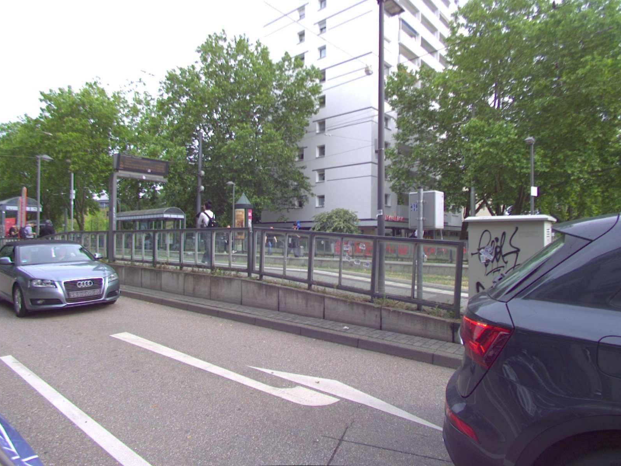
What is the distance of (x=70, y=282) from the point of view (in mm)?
7488

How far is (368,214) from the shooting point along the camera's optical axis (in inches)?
1553

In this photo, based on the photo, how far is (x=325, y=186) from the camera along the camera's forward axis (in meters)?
43.1

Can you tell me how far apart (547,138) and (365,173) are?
56.2 feet

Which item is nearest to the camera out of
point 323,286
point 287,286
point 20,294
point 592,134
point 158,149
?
point 323,286

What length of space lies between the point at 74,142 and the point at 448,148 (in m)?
36.4

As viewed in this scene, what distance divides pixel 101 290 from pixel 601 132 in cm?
3031

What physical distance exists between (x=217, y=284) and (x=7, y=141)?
57.4 m

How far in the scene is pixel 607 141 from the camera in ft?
96.6

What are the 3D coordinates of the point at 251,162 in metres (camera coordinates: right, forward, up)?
(-5.81, 37.92, 6.67)

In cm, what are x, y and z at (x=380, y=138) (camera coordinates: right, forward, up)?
(103, 569, 135)

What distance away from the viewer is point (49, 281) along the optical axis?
7231mm

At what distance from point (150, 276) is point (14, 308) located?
9.18 feet

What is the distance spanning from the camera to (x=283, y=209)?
155 feet

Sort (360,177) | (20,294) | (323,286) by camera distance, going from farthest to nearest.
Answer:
1. (360,177)
2. (20,294)
3. (323,286)

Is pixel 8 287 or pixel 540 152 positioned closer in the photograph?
pixel 8 287

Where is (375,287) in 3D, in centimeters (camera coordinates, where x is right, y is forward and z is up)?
(109, 650, -88)

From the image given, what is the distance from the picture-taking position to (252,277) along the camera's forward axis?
7.23m

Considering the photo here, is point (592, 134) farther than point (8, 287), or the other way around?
point (592, 134)

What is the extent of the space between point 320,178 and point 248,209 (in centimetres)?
1419

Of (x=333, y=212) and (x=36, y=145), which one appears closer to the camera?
(x=333, y=212)

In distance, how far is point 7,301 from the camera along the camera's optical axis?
7.53 m

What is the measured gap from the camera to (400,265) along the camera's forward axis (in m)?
14.8
